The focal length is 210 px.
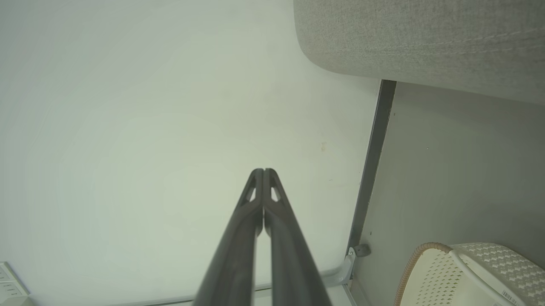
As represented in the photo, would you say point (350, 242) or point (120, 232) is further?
point (350, 242)

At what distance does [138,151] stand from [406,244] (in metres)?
0.822

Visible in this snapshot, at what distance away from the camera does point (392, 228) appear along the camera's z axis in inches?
26.59

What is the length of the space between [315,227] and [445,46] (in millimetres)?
744

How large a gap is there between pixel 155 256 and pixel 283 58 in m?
0.776

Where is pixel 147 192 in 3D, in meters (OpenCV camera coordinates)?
(-0.373, 0.072, 0.611)

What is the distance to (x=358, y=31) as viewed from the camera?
0.693 feet

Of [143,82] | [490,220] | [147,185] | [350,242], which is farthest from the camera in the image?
[350,242]

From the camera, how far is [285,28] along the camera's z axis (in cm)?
47.8

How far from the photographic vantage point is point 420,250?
39.2 centimetres

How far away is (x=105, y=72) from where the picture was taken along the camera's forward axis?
451 millimetres

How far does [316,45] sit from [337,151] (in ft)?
1.276

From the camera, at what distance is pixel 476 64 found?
0.128m

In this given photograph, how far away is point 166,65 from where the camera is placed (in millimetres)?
473

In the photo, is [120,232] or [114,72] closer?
[114,72]

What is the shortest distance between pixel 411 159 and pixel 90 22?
0.830m

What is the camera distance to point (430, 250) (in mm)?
380

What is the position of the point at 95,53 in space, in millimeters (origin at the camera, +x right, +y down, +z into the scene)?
(-384, -249, 429)

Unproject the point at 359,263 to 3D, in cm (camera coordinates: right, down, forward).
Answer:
(38.4, 42.2, 90.1)

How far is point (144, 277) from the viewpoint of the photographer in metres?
0.767

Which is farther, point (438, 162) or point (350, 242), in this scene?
point (350, 242)

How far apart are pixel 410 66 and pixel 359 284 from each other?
98.7 centimetres

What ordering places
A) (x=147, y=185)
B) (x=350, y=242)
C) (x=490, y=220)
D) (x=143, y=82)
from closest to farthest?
1. (x=490, y=220)
2. (x=143, y=82)
3. (x=147, y=185)
4. (x=350, y=242)
